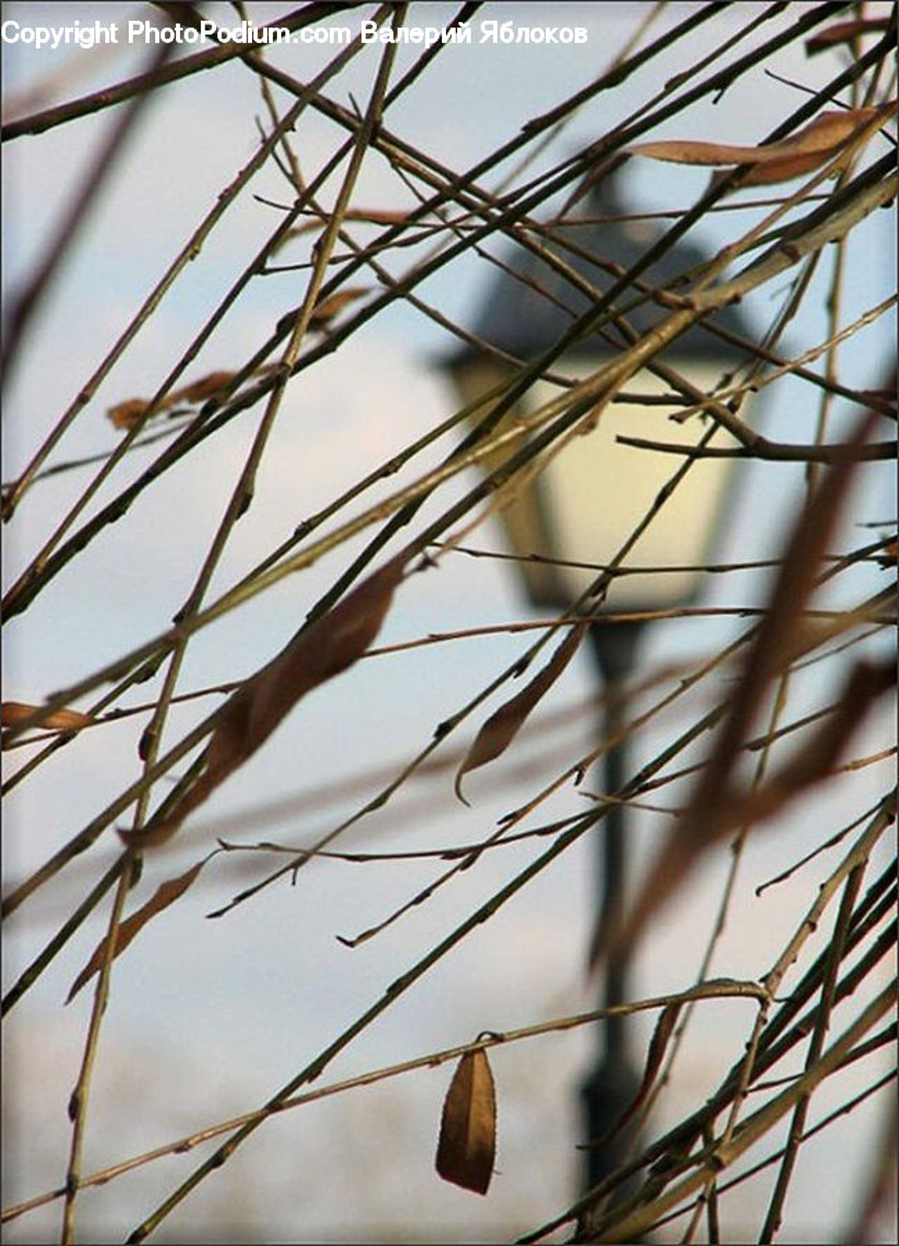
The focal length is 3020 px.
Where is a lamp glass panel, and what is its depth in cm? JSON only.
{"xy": [630, 490], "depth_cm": 414.3}
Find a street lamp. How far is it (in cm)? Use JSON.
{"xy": [606, 515], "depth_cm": 414.5}
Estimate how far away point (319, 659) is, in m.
1.809
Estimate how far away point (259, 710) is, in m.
1.814
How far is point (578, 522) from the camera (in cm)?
414.7
